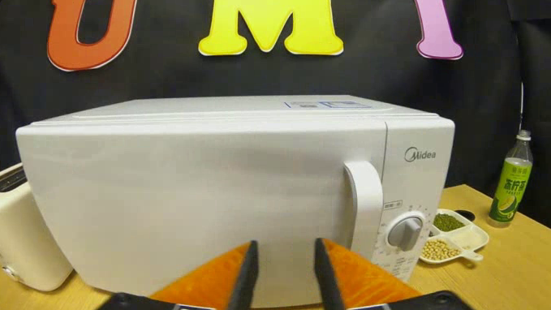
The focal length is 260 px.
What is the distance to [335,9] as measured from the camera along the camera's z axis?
0.519 m

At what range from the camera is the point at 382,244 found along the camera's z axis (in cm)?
21.2

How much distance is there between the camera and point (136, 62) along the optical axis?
0.489 metres

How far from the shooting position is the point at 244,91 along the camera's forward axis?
0.549 m

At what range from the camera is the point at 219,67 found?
528 mm

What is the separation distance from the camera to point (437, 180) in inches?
7.68

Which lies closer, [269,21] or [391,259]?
[391,259]

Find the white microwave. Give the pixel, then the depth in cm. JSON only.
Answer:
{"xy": [212, 201], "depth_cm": 17.3}

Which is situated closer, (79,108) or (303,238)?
(303,238)

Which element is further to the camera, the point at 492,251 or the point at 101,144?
the point at 492,251

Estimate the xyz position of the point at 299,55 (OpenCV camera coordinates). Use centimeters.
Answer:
(5.3, -25.3, 54.2)

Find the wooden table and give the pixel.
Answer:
[528, 282]

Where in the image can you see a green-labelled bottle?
(510,181)

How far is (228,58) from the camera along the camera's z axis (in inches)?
20.70

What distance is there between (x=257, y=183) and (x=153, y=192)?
74mm

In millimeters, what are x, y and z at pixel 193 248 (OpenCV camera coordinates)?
(-65, 85, 186)

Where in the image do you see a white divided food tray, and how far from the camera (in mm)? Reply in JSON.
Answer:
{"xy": [451, 235], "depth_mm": 340}

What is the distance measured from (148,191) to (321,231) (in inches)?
5.25

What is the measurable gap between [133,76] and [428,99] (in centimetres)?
72.6

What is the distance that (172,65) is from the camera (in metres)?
0.507

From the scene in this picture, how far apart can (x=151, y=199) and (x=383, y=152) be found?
0.568ft

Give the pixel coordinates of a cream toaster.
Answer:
[9, 226]
